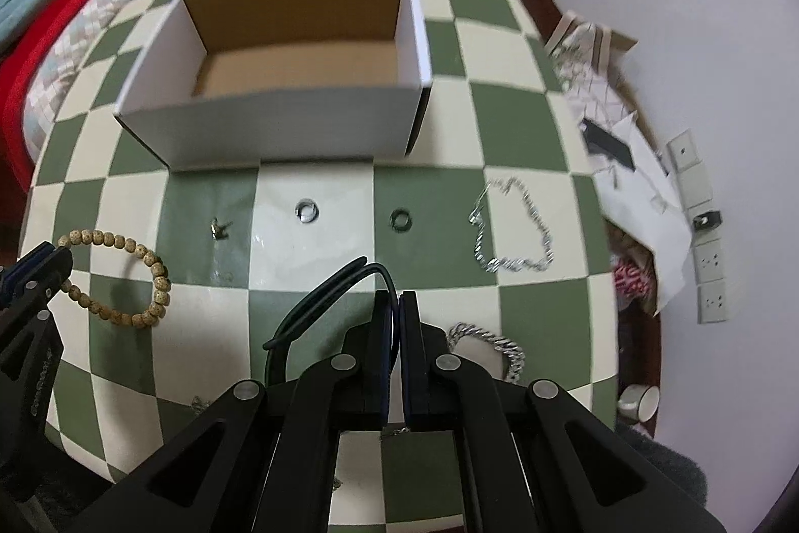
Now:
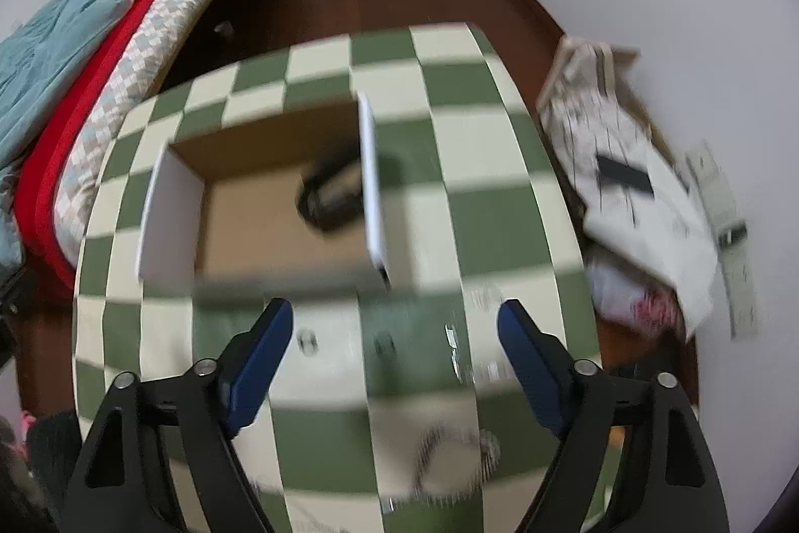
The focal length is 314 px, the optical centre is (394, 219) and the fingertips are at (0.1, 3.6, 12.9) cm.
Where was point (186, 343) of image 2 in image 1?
[152, 215]
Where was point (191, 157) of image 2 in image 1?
[200, 17]
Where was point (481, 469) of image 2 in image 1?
[503, 377]
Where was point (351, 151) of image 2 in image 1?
[381, 30]
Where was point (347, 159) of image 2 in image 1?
[374, 37]
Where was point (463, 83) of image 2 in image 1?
[485, 7]
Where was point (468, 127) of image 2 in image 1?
[489, 38]
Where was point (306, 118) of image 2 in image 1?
out of view
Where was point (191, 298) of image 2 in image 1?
[167, 169]
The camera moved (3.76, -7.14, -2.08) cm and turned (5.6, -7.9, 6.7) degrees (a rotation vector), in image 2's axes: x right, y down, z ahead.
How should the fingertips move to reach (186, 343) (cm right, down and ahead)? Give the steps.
Same point in image 1: (152, 215)
Lens distortion: too large to triangulate
Estimated depth ≈ 21.2 cm
Right of the camera ≈ -18.1 cm
Down from the camera ≈ 10.7 cm
From the fingertips = (right, down, depth) - fingertips = (-18.1, 10.7, 21.2) - (0.1, 3.6, 12.9) = (-18.2, 7.1, 8.3) cm
Is that point where the fingertips would close? no
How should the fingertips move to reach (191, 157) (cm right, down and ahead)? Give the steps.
Same point in image 1: (200, 17)
Lens distortion: too large to triangulate
Estimated depth ≈ 23.1 cm
Right of the camera ≈ -18.0 cm
Down from the camera ≈ -5.5 cm
From the fingertips = (right, down, depth) - fingertips = (-18.0, -5.5, 23.1) - (0.1, 3.6, 12.9) = (-18.1, -9.1, 10.2) cm
Is that point where the fingertips would close? no
